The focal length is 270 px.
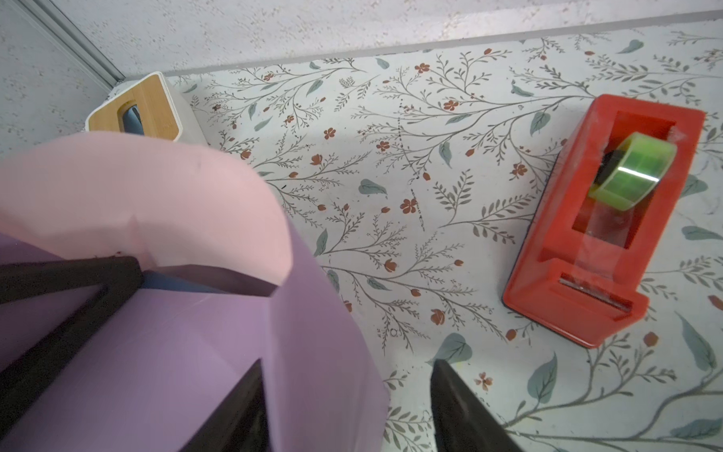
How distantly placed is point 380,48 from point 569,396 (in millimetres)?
417

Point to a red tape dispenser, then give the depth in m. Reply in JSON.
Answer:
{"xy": [593, 222], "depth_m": 0.168}

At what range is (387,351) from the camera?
0.218 meters

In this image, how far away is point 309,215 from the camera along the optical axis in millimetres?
290

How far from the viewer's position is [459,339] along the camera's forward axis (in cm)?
21.2

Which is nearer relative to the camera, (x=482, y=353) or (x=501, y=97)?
(x=482, y=353)

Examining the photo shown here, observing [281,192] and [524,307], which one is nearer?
[524,307]

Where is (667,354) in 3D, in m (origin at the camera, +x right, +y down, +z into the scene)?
(0.201, 0.079, 0.185)

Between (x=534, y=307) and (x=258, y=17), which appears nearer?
(x=534, y=307)

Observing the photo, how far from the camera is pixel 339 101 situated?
35.9cm

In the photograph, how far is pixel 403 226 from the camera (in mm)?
263

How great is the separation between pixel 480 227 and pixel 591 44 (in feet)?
0.839

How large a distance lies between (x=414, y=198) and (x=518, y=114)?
143 millimetres

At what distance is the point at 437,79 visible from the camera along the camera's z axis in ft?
1.109

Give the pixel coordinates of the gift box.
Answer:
[178,285]

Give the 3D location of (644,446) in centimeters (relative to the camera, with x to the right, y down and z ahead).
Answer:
(17.0, 12.4, 16.9)

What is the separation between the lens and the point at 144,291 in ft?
0.404

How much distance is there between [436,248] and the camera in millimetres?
246

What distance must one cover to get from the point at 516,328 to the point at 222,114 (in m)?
0.448
